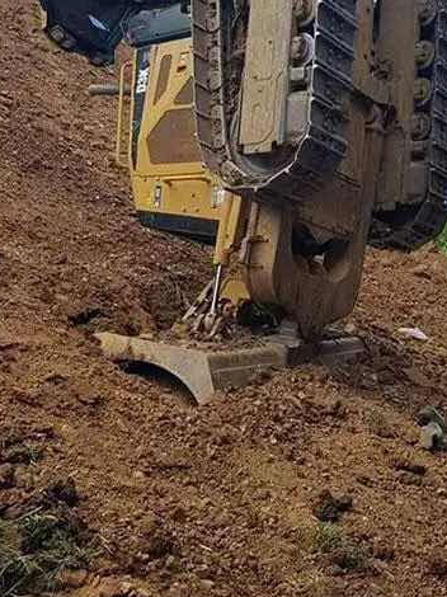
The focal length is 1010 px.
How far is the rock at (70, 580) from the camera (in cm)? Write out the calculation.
Edge pixels: (57, 579), (87, 579)
True size ≈ 8.4 cm
Size in the image = 87 − 57 = 30 px
Depth = focal length × true size ÷ size in the image = 1010 × 8.4 ÷ 30 = 282.8 cm
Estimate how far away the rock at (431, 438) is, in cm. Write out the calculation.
Edge pixels: (431, 421), (431, 451)
True size ≈ 13.6 cm
Size in the image = 451 − 421 = 30 px
Depth = focal length × true size ÷ size in the image = 1010 × 13.6 ÷ 30 = 457.9 cm
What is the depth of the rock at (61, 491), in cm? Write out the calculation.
Edge pixels: (42, 493), (77, 493)
True size ≈ 11.0 cm
Size in the image = 77 − 42 = 35 px
Depth = focal length × true size ÷ size in the image = 1010 × 11.0 ÷ 35 = 317.4 cm
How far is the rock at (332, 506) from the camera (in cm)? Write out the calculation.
Edge pixels: (312, 505), (352, 505)
True size ≈ 14.3 cm
Size in the image = 352 − 312 = 40 px
Depth = focal length × true size ÷ size in the image = 1010 × 14.3 ÷ 40 = 361.1 cm
